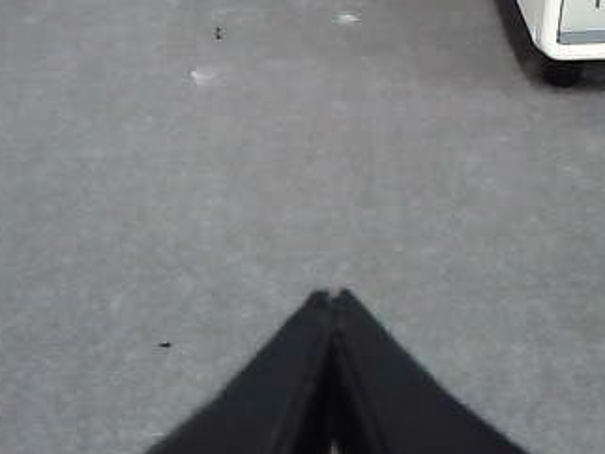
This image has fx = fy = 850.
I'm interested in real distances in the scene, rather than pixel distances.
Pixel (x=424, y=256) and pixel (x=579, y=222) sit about 0.065 m from each other.
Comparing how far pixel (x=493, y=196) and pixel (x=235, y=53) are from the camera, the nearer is pixel (x=493, y=196).
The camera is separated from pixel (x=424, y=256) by 0.323 m.
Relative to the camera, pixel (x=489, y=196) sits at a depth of 0.349 m.
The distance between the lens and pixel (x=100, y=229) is 0.345 m.
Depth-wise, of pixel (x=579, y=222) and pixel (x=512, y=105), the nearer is pixel (x=579, y=222).
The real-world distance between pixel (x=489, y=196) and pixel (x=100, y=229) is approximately 0.159 m.
